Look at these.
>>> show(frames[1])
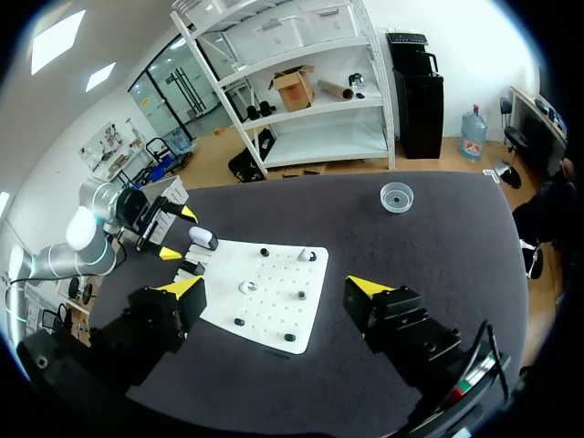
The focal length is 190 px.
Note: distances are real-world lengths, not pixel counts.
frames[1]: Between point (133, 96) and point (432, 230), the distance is 5.52 meters.
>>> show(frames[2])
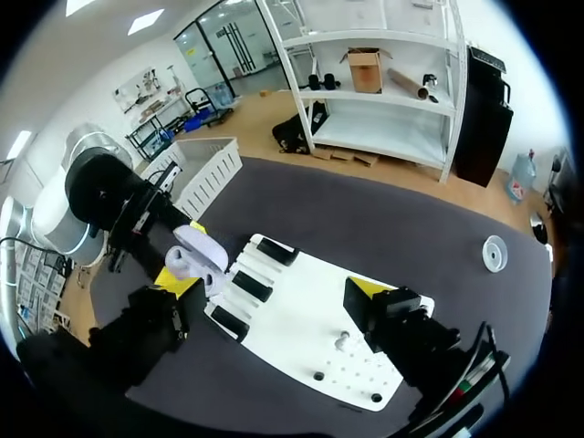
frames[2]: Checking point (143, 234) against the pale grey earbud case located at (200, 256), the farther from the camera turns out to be point (143, 234).
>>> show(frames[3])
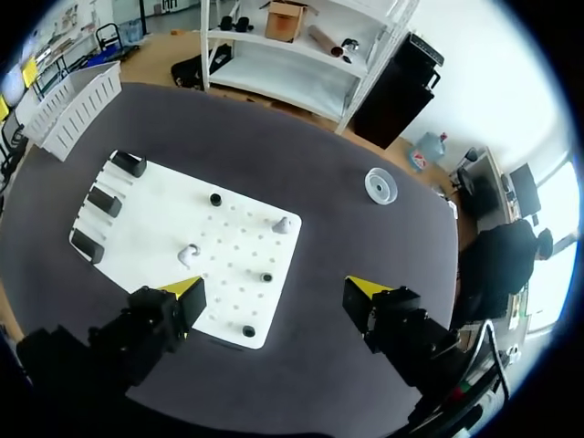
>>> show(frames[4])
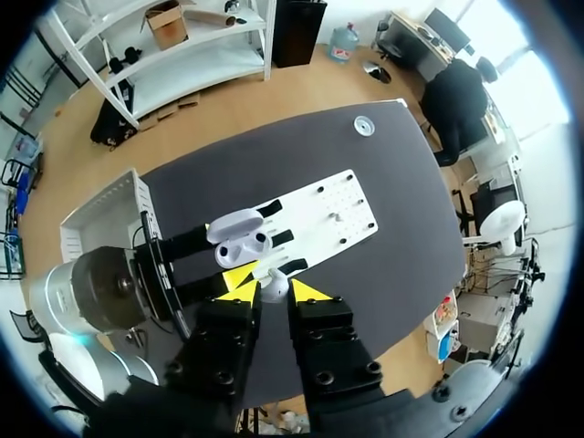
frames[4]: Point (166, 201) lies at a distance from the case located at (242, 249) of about 0.32 meters.
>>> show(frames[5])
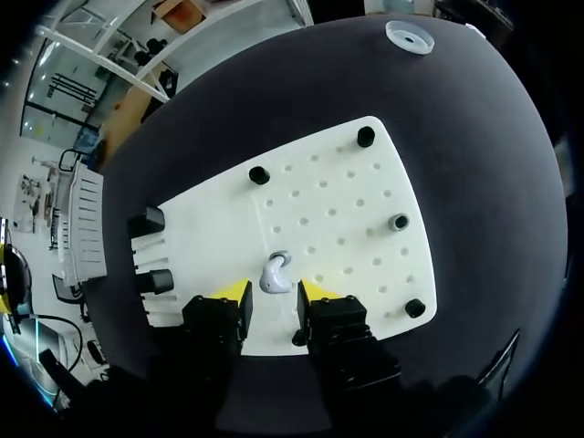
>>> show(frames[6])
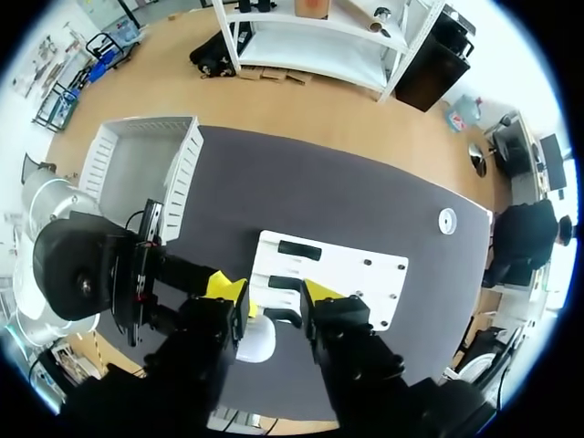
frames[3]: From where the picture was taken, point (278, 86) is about 1.25 meters away.
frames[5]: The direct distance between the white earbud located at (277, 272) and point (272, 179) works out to 0.07 meters.
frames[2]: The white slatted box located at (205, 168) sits 0.38 meters from the camera.
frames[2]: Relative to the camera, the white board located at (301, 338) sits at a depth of 0.20 meters.
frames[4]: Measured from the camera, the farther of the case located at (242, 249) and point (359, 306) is point (359, 306).
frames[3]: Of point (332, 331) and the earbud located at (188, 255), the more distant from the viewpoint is point (332, 331).
